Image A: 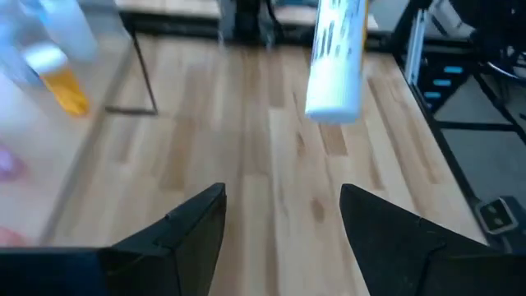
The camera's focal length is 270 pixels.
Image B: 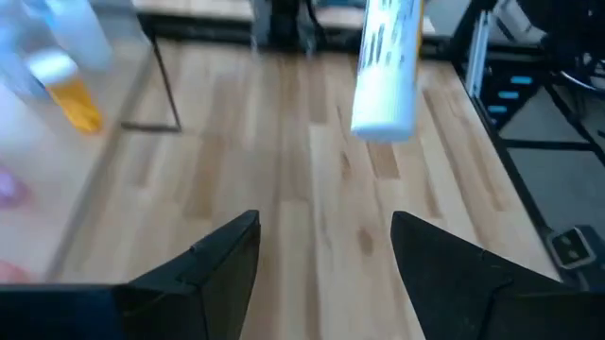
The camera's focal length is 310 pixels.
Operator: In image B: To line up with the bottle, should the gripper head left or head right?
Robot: Left
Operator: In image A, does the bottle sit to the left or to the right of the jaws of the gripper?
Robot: Left
